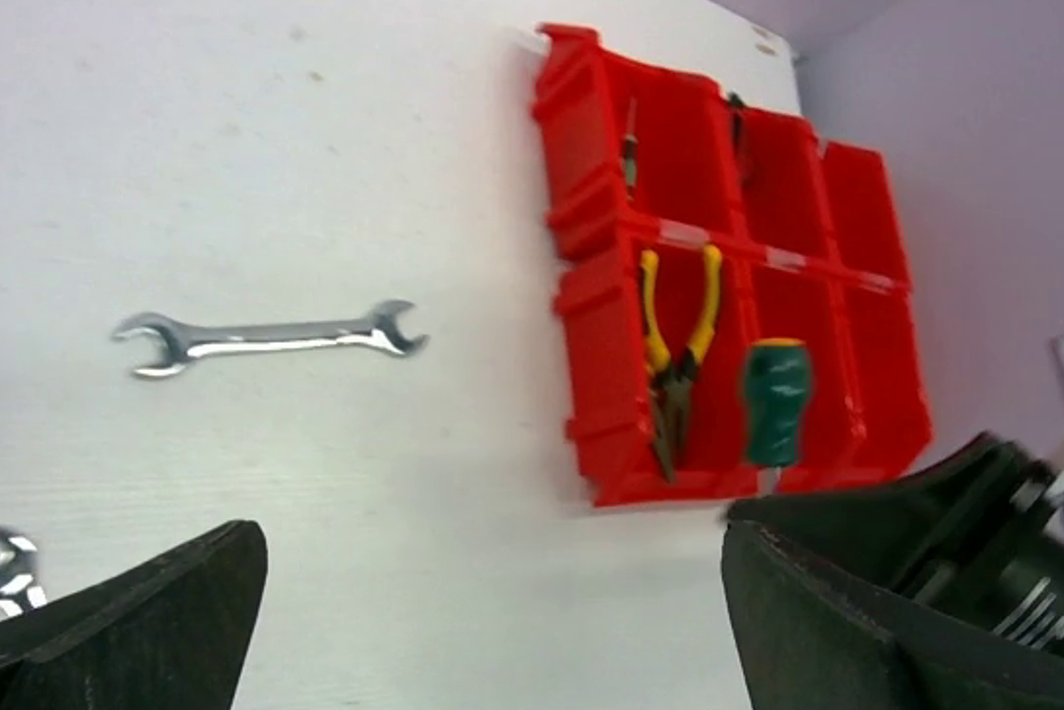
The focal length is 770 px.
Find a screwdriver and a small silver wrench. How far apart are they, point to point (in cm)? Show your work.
Screwdriver: pixel (779, 364), depth: about 36.0 cm
Small silver wrench: pixel (10, 585), depth: about 32.5 cm
Difference in the image plane: about 35.5 cm
Depth difference = 36.0 - 32.5 = 3.5 cm
Total distance = sqrt(difference in the image plane^2 + depth difference^2) = sqrt(35.5^2 + 3.5^2) = 35.7 cm
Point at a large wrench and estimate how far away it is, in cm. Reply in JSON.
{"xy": [188, 345], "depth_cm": 38.7}
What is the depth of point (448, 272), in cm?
49.1
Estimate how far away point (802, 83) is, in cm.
83.9
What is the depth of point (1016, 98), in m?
0.671
